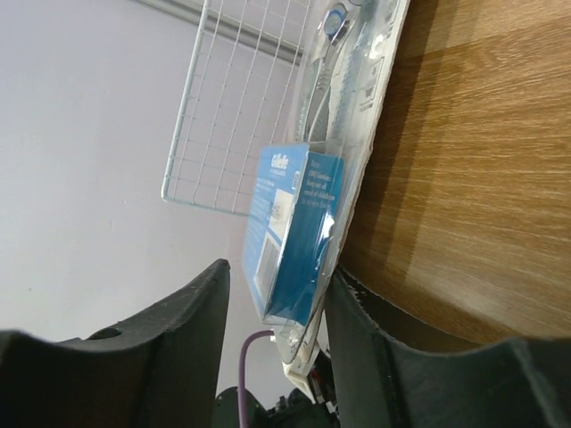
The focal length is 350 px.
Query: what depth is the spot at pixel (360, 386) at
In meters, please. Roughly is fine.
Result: Approximately 0.08 meters.
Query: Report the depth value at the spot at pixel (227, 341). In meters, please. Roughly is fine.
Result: The depth is 0.83 meters.
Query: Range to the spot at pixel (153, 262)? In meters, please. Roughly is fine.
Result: Maybe 0.73 meters.
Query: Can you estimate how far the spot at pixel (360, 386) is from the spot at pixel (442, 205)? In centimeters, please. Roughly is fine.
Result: Roughly 6 centimeters.
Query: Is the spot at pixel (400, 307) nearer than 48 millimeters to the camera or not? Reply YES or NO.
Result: NO
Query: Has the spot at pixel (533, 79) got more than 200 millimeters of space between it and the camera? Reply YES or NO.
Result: NO
